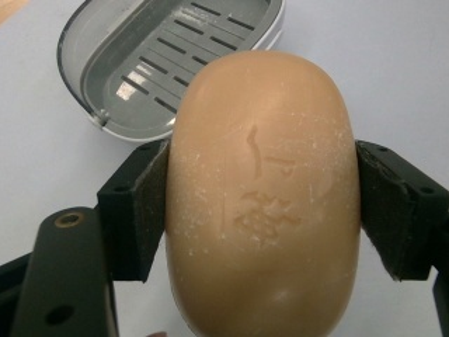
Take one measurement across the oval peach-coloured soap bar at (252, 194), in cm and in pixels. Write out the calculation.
Real size ≈ 5.7 cm
Edge pixels: (167, 194), (358, 194)
Size in the image = 358 − 167 = 191 px
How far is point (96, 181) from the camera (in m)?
0.198
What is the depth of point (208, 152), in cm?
8.5
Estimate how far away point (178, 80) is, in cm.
17.1
